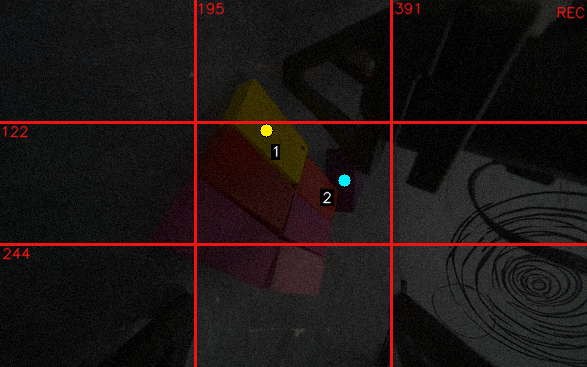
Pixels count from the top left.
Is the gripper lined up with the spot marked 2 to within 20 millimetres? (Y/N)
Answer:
N
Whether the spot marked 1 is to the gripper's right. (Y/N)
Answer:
N
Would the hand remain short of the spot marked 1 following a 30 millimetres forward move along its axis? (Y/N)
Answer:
Y
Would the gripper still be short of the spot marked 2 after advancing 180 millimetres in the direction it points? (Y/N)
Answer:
N
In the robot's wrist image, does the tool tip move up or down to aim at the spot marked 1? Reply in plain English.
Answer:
In this camera frame, the fingers aim at the spot marked 1 once they move up.
